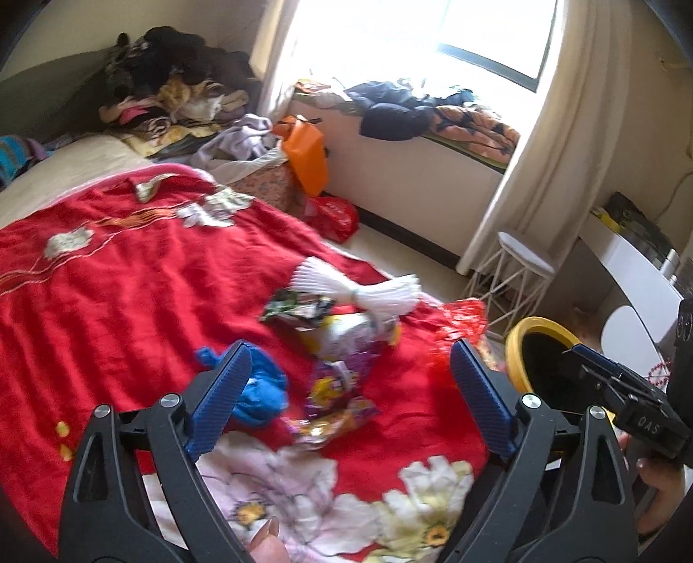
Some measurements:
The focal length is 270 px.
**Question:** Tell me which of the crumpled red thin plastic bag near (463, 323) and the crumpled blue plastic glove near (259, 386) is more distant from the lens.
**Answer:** The crumpled red thin plastic bag.

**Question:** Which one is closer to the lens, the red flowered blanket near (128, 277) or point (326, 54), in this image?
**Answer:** The red flowered blanket near (128, 277).

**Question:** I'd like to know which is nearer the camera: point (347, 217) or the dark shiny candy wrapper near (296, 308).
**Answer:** The dark shiny candy wrapper near (296, 308).

